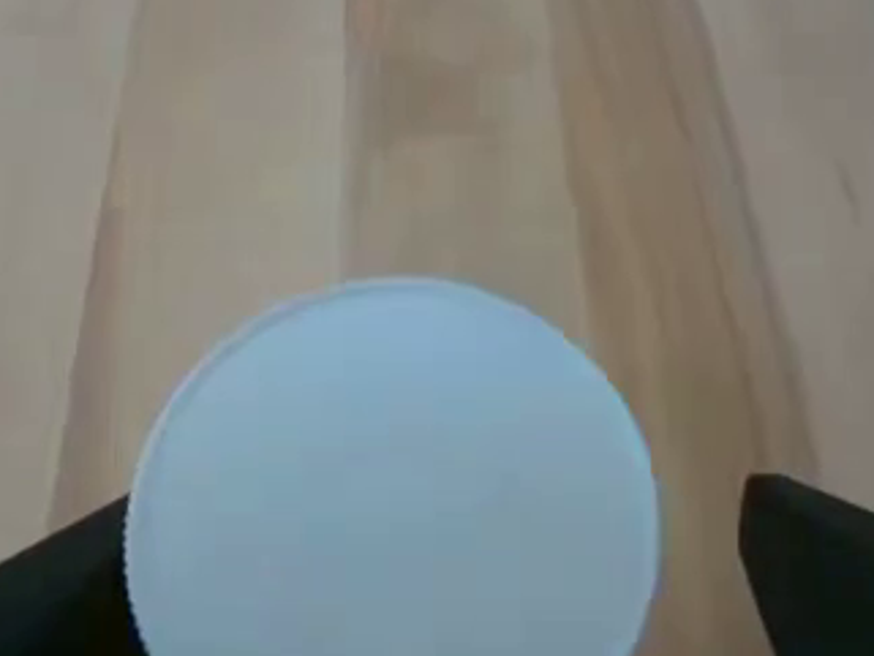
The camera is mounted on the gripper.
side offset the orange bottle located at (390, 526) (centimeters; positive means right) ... -1.1
